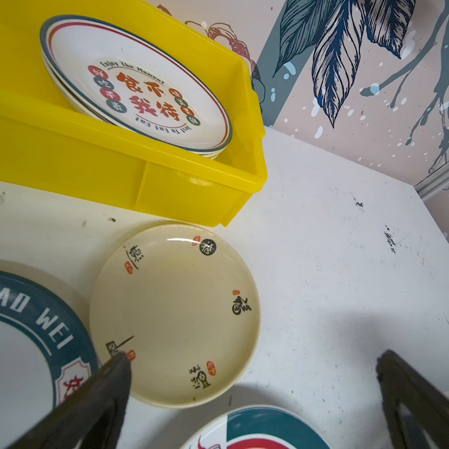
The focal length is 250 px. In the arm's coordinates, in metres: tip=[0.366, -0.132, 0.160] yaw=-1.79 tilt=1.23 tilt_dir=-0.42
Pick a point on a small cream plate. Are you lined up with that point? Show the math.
Small cream plate: at (175, 311)
Where the gripper would land if lowered vertically: (162, 407)
Gap right in the picture ≈ 0.001 m
Gap up in the picture ≈ 0.071 m
Picture right, in the arm's axes = (cos(yaw), sin(yaw)) = (cos(-1.79), sin(-1.79)) = (-0.217, -0.976)
Picture up, in the arm's axes = (-sin(yaw), cos(yaw)) = (0.976, -0.217)
Move = gap right · picture right + gap up · picture up = 0.001 · (-0.217, -0.976) + 0.071 · (0.976, -0.217) = (0.069, -0.016) m
New position = tip + move = (0.366, -0.132) + (0.069, -0.016) = (0.435, -0.148) m
Length of the move = √(0.069² + (-0.016)²) = 0.071 m
Lined up (within 0.02 m)? 0.071 ≥ 0.02, so no
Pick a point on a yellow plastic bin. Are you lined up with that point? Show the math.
Yellow plastic bin: at (51, 163)
Where the gripper would land if lowered vertically: (162, 407)
Gap right in the picture ≈ -0.130 m
Gap up in the picture ≈ 0.146 m
Picture right, in the arm's axes = (cos(yaw), sin(yaw)) = (cos(-1.79), sin(-1.79)) = (-0.217, -0.976)
Picture up, in the arm's axes = (-sin(yaw), cos(yaw)) = (0.976, -0.217)
Move = gap right · picture right + gap up · picture up = -0.130 · (-0.217, -0.976) + 0.146 · (0.976, -0.217) = (0.171, 0.095) m
New position = tip + move = (0.366, -0.132) + (0.171, 0.095) = (0.537, -0.037) m
Length of the move = √(0.171² + 0.095²) = 0.196 m
Lined up (within 0.02 m)? 0.196 ≥ 0.02, so no
